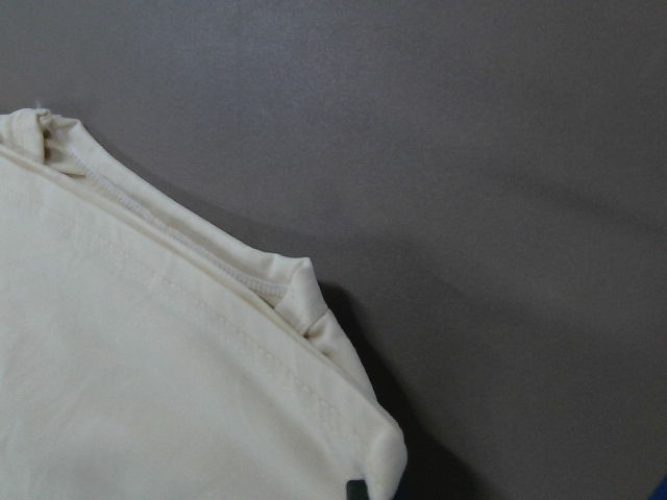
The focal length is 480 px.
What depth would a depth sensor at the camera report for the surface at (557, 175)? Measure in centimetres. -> 17.6
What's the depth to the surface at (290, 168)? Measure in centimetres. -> 21.1
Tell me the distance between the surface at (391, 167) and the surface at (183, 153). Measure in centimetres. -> 10.1
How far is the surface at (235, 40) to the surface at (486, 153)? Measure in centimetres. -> 12.7
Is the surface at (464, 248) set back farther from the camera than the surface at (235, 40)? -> No
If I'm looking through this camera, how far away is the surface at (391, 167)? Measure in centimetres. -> 19.6
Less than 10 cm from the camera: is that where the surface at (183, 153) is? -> No
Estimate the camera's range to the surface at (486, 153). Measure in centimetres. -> 18.4
